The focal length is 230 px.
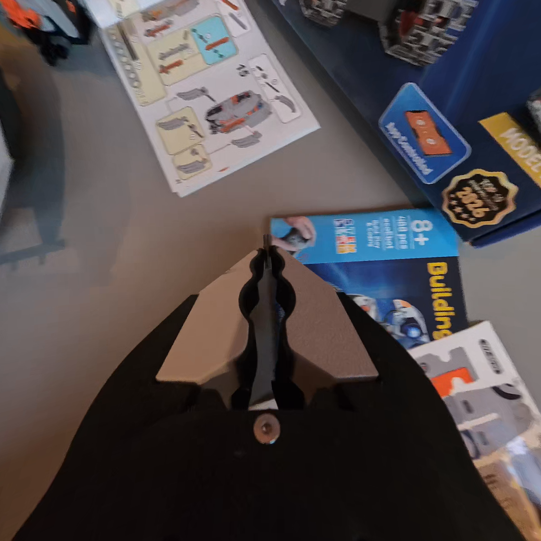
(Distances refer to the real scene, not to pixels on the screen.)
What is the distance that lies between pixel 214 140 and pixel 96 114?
111mm

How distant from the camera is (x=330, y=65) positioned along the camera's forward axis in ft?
0.522

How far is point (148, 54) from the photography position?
0.194m

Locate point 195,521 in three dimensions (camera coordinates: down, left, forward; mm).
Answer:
(42, 13, 38)

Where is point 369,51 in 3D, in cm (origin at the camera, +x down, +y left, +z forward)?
(-13.0, -5.9, 13.5)

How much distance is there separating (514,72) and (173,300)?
0.213 m

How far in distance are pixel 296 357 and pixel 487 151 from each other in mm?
136

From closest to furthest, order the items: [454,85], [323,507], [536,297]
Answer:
[323,507]
[454,85]
[536,297]

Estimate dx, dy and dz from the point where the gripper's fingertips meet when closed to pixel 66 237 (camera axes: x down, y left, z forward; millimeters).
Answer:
(-13, 160, 26)

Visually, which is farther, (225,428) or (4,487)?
(4,487)

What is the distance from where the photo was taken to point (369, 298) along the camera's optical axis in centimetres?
15.3

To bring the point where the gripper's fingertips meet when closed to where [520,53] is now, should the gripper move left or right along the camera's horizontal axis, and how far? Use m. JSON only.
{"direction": "right", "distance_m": 0.102}

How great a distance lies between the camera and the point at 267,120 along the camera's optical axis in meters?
0.183

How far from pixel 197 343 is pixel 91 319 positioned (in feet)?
0.469

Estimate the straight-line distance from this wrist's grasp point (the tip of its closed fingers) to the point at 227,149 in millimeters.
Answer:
94

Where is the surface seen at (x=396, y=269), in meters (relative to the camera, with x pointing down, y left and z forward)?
(0.000, -0.085, 0.154)

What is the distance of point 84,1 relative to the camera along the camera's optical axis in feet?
0.656

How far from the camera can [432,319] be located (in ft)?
0.487

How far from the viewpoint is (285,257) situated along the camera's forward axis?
0.121m

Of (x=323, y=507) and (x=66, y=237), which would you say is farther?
(x=66, y=237)

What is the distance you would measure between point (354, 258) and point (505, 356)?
0.363ft

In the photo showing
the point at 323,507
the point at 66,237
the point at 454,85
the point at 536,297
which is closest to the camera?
the point at 323,507

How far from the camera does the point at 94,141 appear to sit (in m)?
0.193

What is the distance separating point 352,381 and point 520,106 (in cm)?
13.5

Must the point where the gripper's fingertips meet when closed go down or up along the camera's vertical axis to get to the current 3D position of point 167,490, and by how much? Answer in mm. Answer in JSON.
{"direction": "down", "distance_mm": 54}

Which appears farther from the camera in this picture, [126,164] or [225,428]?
[126,164]

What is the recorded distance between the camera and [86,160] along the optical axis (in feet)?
0.624
